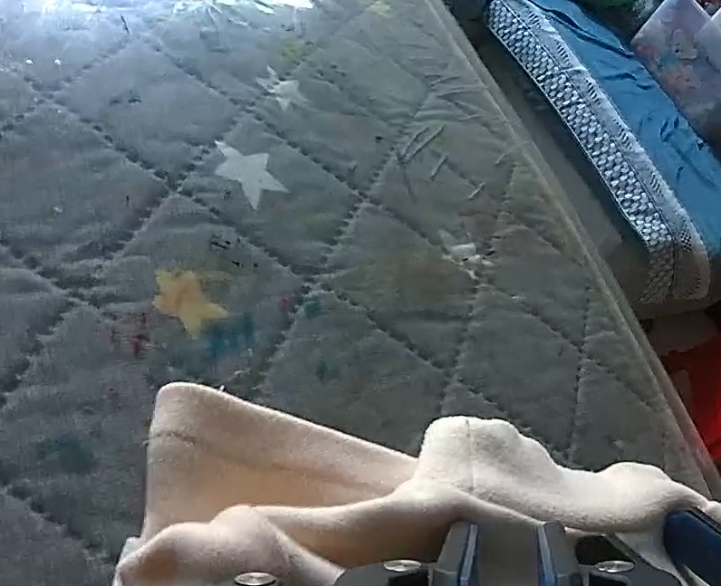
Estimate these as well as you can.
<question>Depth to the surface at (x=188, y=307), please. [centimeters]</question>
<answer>17.8cm</answer>
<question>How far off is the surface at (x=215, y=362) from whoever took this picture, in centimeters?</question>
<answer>17.3cm</answer>
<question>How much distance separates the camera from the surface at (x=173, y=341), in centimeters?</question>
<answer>17.0cm</answer>
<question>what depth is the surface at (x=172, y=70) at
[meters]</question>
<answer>0.231m</answer>
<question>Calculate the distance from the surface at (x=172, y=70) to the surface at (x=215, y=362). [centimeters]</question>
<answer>11.9cm</answer>
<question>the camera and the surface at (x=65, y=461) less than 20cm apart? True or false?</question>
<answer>true</answer>
